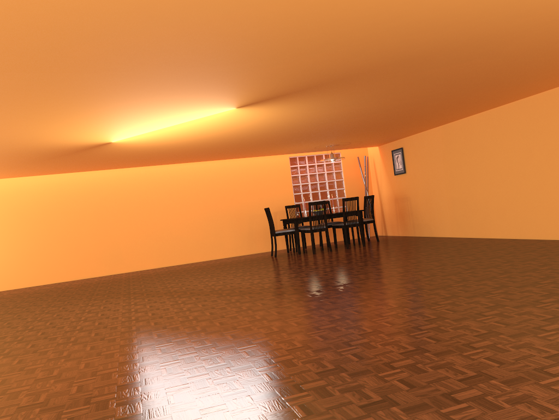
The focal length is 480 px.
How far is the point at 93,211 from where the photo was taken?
8.09 m

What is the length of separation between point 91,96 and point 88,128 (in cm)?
116

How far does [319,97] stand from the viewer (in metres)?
4.43

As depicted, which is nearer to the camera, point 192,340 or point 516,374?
point 516,374

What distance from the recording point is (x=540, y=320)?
2.51 m

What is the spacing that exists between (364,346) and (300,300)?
1440mm

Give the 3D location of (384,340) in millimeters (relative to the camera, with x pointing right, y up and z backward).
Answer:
(541, -670, -2490)

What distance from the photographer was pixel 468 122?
681cm

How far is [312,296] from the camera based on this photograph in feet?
13.0

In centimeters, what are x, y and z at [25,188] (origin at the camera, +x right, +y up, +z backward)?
(-409, 34, -779)

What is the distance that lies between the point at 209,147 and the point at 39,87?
11.9 ft

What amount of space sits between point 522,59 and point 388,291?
220 cm

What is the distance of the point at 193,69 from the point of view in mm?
3183

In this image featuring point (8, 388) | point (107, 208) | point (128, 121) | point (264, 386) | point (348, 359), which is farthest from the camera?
point (107, 208)

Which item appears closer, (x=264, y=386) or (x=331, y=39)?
(x=264, y=386)

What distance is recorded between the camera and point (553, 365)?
1.89 meters

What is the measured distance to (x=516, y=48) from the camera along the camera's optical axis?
3.61 m

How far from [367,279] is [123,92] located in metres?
2.64

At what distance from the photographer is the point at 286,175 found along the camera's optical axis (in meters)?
9.12

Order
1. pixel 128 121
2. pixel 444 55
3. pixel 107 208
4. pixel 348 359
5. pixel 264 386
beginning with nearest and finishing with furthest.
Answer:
1. pixel 264 386
2. pixel 348 359
3. pixel 444 55
4. pixel 128 121
5. pixel 107 208

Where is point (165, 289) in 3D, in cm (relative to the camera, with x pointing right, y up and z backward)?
(-130, -90, -552)

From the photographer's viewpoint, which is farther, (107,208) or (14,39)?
(107,208)

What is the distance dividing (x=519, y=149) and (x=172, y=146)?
436cm
